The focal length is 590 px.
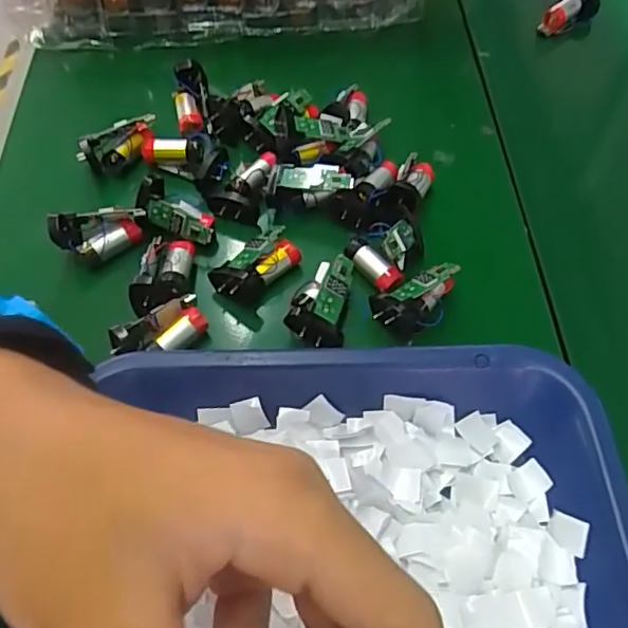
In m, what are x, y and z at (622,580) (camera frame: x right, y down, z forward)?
(0.125, 0.109, 0.238)

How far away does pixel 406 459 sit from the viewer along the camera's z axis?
0.908ft

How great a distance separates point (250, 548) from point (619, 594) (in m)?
0.191

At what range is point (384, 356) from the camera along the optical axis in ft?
0.932

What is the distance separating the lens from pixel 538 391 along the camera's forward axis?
0.282 m

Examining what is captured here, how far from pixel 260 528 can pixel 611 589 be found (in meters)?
0.191

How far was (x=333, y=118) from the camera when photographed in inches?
14.92

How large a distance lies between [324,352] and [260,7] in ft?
0.960

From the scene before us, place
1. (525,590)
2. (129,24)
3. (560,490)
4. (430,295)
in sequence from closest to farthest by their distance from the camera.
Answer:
1. (525,590)
2. (560,490)
3. (430,295)
4. (129,24)

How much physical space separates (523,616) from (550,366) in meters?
0.110

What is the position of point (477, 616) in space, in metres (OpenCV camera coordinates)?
(0.067, 0.124, 0.239)

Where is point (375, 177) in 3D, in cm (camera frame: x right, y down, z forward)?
(3.9, -8.5, 36.5)

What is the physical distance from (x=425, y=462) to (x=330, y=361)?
6.5cm

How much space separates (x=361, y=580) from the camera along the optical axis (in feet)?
0.409

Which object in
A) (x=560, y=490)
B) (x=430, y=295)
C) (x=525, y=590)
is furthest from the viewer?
(x=430, y=295)

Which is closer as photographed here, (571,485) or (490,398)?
(571,485)

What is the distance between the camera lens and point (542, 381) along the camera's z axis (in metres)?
0.279

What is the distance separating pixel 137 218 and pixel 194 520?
25.6 centimetres

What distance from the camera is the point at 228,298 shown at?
1.111 feet

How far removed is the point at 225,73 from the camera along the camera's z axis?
516mm

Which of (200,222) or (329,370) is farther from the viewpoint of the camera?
(200,222)

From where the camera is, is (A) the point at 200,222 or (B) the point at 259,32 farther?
(B) the point at 259,32

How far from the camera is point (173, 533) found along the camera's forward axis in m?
0.121
